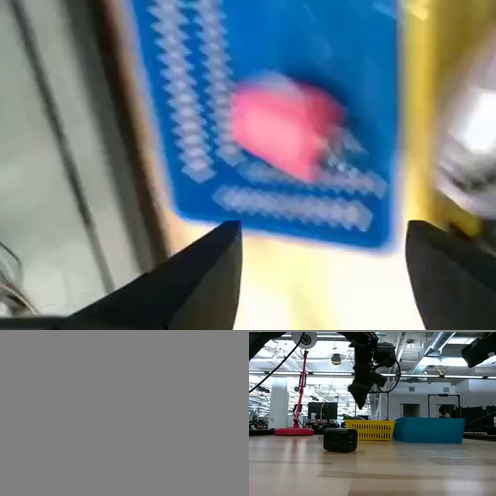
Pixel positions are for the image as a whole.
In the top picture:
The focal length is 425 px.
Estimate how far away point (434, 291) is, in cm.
8.9
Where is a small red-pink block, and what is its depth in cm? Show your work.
Position in the image: (286, 124)
Endpoints: (234, 93), (329, 147)
Size in pixels = √((329 - 234)² + (147 - 93)²) = 109 px
True size ≈ 5.2 cm
Depth = focal length · true size / size in pixels = 425 · 5.2 / 109 = 20.3 cm
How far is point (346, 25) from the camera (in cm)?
19.5
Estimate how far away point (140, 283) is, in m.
0.07
